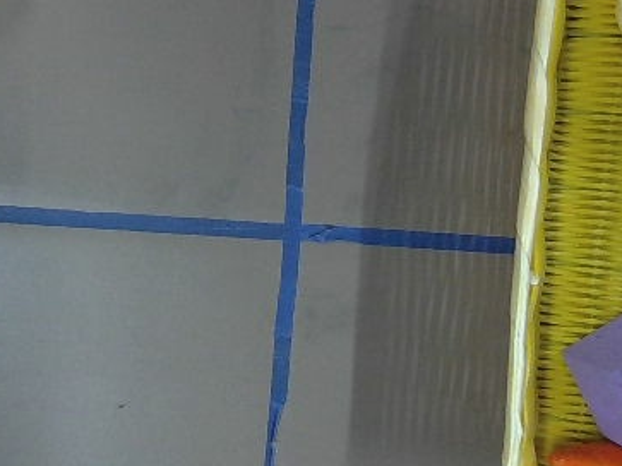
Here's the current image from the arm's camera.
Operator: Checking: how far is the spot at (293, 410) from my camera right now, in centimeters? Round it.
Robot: 47 cm.
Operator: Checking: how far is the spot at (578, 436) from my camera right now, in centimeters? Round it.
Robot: 48 cm.
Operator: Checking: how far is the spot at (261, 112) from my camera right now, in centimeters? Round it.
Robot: 46 cm.
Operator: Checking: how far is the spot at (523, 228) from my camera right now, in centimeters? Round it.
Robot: 41 cm.
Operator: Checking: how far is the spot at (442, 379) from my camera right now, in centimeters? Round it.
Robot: 48 cm.
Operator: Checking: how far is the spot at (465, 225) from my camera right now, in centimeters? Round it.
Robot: 48 cm.
